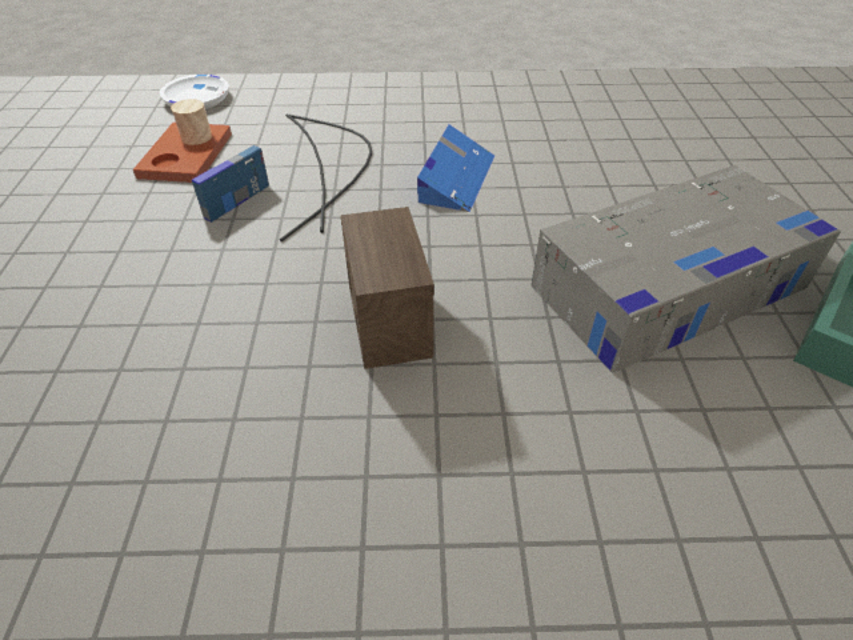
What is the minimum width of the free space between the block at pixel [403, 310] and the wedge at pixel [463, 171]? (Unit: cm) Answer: 9 centimeters.
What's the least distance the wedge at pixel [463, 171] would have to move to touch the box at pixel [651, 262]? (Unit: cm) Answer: 10 centimeters.
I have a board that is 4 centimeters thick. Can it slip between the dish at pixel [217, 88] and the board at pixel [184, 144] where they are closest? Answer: Nope.
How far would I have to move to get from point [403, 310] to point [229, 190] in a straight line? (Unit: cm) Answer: 23 centimeters.
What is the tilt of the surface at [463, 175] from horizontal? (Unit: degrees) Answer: 29°.
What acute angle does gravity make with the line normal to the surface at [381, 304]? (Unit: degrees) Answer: 90°.
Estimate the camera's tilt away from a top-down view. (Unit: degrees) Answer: 45°.
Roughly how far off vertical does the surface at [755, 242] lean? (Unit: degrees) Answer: 90°.
